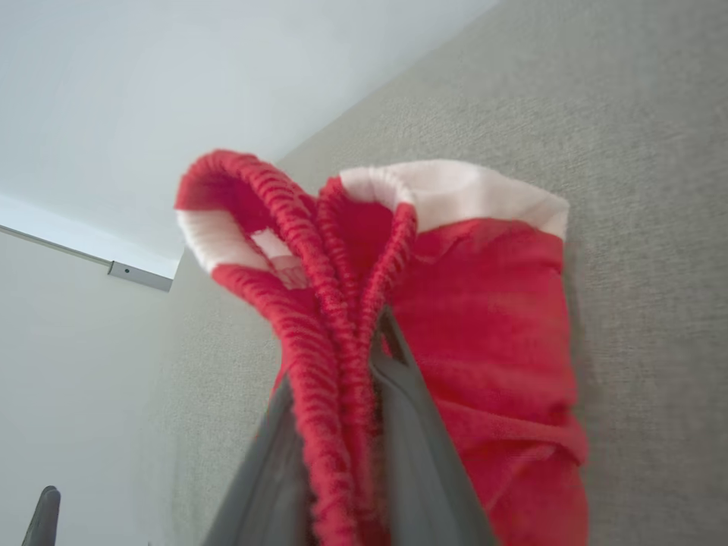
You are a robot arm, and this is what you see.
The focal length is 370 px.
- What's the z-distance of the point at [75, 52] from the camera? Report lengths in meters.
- 0.545 m
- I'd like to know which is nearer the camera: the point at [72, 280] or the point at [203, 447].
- the point at [203, 447]
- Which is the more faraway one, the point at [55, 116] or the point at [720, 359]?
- the point at [55, 116]
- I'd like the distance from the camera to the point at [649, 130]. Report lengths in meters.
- 0.172 m
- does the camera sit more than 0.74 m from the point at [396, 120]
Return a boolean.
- false
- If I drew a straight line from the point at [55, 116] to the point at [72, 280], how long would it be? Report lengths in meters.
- 0.547 m
